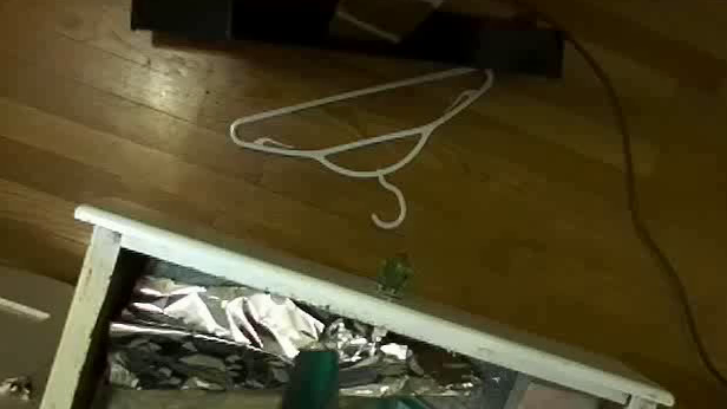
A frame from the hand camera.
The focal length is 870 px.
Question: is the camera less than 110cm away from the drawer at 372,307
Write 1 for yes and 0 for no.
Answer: 1

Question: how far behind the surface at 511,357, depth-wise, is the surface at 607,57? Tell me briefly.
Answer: 75.3cm farther.

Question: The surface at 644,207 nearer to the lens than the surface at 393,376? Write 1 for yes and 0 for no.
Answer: 0

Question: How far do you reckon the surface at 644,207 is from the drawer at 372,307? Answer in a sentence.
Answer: That's roughly 91.2cm.

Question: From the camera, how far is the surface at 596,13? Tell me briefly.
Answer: 139.2cm or so.

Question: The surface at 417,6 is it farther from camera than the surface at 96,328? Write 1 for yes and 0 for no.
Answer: 1

